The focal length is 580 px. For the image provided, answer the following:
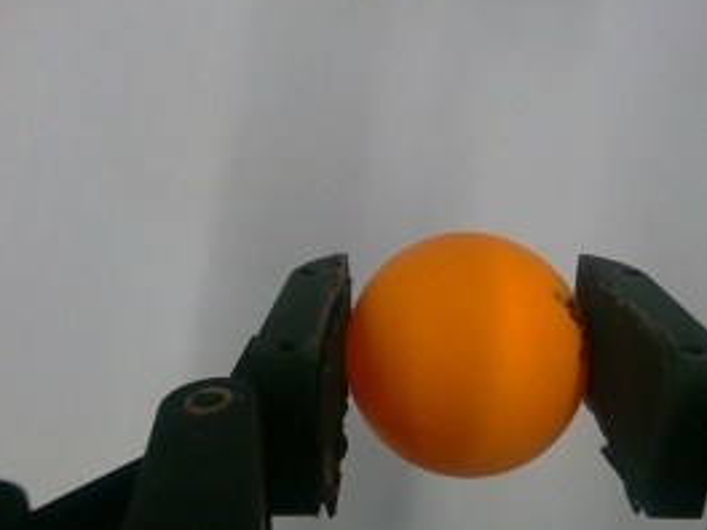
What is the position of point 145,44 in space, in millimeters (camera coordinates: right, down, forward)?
(-104, -112, 305)

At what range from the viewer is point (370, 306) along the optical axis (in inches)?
3.23

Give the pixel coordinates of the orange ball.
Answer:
(464, 354)

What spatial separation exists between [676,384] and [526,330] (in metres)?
0.019

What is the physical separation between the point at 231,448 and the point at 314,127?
0.755 feet

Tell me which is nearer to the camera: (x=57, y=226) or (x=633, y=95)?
(x=633, y=95)

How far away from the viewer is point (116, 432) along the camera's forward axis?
0.911 feet

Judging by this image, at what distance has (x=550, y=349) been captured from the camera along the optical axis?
7.3 cm

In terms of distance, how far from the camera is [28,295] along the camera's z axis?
0.990ft

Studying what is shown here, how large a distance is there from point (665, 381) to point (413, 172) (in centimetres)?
20.2

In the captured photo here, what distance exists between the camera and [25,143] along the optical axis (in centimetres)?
31.6

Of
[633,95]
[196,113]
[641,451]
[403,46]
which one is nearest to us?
[641,451]

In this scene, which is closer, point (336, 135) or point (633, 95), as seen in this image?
point (633, 95)

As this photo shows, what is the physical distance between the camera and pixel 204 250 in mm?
279

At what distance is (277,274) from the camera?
0.267m

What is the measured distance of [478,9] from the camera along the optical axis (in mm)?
259

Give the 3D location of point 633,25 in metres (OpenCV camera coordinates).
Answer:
(0.120, -0.103, 0.238)

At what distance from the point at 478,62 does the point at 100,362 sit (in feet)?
0.731
